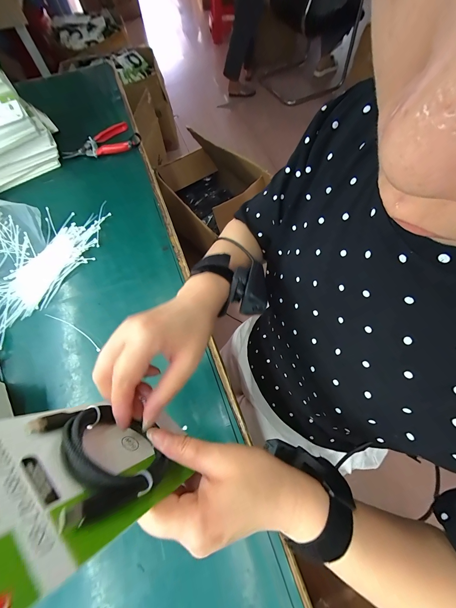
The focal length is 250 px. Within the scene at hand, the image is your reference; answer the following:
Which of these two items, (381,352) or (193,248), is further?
(193,248)

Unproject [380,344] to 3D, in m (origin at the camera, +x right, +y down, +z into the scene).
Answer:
(0.124, 0.033, 0.199)

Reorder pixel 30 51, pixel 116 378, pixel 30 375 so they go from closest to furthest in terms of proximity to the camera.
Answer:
pixel 116 378
pixel 30 375
pixel 30 51

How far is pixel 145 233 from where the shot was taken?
0.469 meters

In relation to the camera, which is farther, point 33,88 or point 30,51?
point 30,51

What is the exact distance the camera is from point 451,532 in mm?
200

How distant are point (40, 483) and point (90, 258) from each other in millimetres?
380

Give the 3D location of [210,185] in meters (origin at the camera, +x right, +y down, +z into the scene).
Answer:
(-0.101, -0.678, 1.402)

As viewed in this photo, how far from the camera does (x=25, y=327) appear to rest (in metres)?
0.390

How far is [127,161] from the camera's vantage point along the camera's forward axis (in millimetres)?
573

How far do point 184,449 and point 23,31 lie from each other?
5.870 feet

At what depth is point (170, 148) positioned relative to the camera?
1.967 m

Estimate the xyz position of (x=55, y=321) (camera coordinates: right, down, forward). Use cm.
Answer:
(-27.6, 2.8, 39.2)

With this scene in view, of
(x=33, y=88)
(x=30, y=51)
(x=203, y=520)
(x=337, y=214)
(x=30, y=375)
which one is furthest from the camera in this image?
(x=30, y=51)

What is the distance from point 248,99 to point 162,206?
237.7 centimetres

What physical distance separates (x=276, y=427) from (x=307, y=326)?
24.4 cm

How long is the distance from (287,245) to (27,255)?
0.462 m

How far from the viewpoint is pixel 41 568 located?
10.7cm

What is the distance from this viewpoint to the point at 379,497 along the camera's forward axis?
0.423 meters

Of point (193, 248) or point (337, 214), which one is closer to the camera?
point (337, 214)

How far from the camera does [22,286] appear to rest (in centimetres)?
41.6

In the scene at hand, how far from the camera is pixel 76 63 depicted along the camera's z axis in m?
1.504

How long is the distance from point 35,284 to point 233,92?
8.077ft
